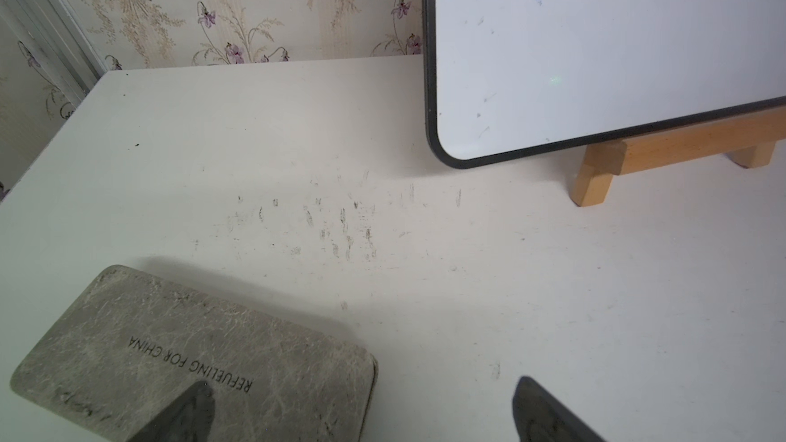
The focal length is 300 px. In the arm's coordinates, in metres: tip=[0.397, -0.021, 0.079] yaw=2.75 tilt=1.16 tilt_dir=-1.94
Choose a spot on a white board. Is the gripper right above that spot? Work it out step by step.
White board: at (573, 51)
Spot straight below the gripper: (370, 429)
Gap right in the image: about 0.120 m
Gap up in the image: about 0.155 m
Image right, in the arm's axes = (cos(yaw), sin(yaw)) = (cos(2.75), sin(2.75)) = (-0.924, 0.382)
Image up, in the arm's axes = (-sin(yaw), cos(yaw)) = (-0.382, -0.924)
Move = gap right * image right + gap up * image up = 0.120 * (-0.924, 0.382) + 0.155 * (-0.382, -0.924) = (-0.170, -0.097) m
Goal = tip + move = (0.397, -0.021) + (-0.170, -0.097) = (0.227, -0.118) m
Distance to move = sqrt((-0.170)^2 + (-0.097)^2) = 0.196 m
Lined up (within 0.02 m)? 0.196 >= 0.02, so no
